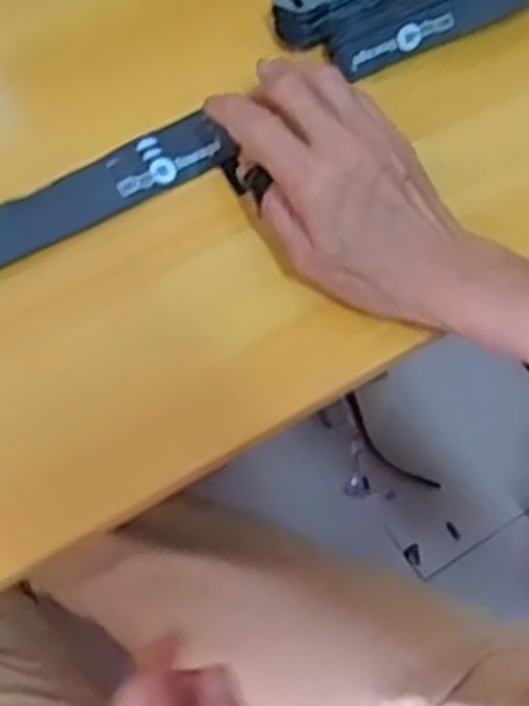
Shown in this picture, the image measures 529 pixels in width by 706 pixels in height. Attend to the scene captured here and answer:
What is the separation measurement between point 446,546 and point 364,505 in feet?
0.300

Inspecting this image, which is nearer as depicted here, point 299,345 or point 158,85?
point 299,345

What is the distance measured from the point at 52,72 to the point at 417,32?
15.29 inches

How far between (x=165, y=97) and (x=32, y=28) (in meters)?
0.119

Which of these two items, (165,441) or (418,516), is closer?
(165,441)

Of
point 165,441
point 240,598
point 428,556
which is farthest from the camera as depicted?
point 428,556

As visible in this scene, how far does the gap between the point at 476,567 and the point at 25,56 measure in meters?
0.627

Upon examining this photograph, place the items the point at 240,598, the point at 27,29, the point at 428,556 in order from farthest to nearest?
1. the point at 428,556
2. the point at 27,29
3. the point at 240,598

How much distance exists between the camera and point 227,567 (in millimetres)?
507

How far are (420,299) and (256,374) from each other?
96mm

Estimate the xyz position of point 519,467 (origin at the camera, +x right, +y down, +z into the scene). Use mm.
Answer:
(263, 118, 904)

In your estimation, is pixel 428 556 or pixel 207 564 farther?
pixel 428 556

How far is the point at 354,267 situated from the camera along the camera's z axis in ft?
1.301

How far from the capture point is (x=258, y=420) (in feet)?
1.455

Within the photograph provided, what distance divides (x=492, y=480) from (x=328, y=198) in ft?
1.935

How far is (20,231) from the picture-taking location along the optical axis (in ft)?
1.467

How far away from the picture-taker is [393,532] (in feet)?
2.915

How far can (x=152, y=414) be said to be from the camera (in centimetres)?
43.8

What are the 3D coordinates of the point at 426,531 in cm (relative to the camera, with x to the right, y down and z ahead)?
(16.4, 18.0, 88.9)

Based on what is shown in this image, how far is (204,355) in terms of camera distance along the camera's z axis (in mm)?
444

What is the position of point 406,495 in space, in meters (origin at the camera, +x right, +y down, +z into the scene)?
(0.145, 0.146, 0.902)

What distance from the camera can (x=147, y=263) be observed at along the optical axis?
448 millimetres

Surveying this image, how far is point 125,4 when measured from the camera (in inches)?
29.02
